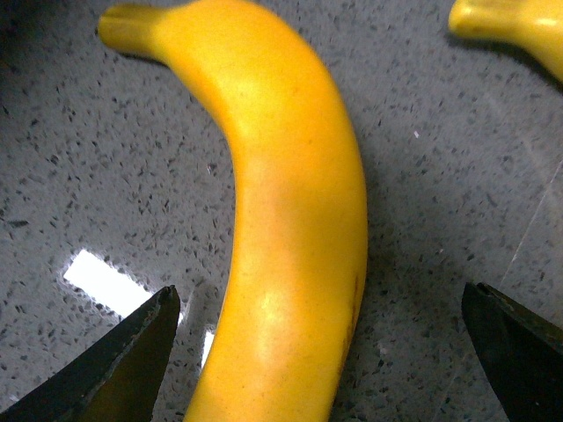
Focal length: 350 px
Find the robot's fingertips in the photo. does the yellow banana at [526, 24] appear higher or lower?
Higher.
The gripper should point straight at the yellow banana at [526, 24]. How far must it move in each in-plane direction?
Right: 3.1 inches, up: 2.6 inches.
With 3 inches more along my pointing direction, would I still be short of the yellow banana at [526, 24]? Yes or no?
No.
